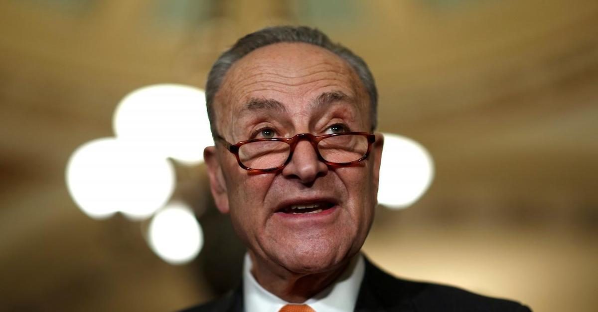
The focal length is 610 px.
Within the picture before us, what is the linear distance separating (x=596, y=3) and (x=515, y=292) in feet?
4.54

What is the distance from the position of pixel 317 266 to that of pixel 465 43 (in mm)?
1886

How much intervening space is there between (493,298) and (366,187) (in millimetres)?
524

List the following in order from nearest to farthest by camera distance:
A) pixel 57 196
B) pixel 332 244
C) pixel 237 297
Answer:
pixel 332 244, pixel 237 297, pixel 57 196

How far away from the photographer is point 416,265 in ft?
9.47

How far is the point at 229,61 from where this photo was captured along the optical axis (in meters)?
1.89

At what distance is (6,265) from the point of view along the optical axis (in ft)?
9.00

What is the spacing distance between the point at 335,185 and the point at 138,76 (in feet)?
5.81

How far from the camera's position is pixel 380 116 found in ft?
10.2

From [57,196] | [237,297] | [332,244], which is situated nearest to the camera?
[332,244]

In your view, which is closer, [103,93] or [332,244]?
[332,244]

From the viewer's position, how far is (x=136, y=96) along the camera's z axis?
301 centimetres

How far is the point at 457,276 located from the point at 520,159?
63 cm

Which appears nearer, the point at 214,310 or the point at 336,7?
the point at 214,310

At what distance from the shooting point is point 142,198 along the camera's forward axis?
2945 millimetres

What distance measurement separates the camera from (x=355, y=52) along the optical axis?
125 inches

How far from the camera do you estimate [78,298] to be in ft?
9.25

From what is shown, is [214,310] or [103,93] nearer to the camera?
[214,310]

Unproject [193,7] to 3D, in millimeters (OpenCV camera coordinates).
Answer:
(-559, -781, 3197)

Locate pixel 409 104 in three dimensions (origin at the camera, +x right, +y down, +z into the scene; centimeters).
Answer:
(56, -26, 308)

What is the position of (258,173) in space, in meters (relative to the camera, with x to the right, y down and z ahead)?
(-0.11, 0.05, 1.64)

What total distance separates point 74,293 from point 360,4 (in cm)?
202

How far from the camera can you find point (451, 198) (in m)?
2.93
